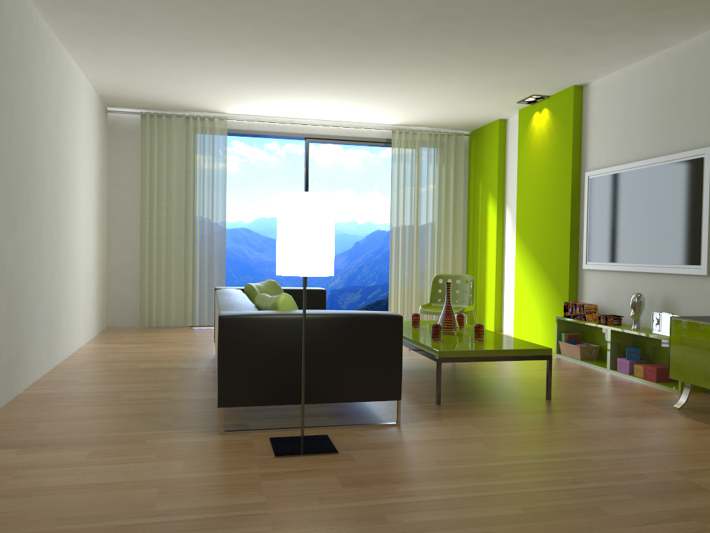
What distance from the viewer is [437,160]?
822 cm

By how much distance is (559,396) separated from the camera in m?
4.22

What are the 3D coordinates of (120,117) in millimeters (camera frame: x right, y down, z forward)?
(-2819, -1792, 7407)

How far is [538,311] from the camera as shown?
6.62m

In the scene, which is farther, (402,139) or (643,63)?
(402,139)

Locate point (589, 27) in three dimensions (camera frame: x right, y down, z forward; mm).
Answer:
(1715, -1746, 4494)

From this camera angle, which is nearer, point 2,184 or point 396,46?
point 2,184

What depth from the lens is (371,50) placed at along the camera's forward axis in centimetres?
508

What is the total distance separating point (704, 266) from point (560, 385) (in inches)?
53.4

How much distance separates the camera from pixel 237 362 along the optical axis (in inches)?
126

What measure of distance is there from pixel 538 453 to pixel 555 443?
207 mm

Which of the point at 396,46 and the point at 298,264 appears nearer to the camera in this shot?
the point at 298,264

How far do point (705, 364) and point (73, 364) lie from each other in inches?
183

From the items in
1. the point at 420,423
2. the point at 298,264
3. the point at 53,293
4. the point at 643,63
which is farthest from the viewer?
the point at 643,63

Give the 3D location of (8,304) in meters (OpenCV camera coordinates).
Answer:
(-2.14, 0.23, 3.80)

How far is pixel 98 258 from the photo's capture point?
682 cm

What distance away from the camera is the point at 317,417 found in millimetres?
3581

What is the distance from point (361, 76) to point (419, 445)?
12.7 feet

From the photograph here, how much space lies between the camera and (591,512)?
2317 millimetres

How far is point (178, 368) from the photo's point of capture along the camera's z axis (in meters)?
4.99

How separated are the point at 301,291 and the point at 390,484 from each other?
3194mm

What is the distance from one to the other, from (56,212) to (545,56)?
13.9ft

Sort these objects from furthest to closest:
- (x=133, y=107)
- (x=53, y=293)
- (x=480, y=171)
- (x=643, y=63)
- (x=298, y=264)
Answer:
(x=480, y=171) > (x=133, y=107) > (x=643, y=63) > (x=53, y=293) > (x=298, y=264)
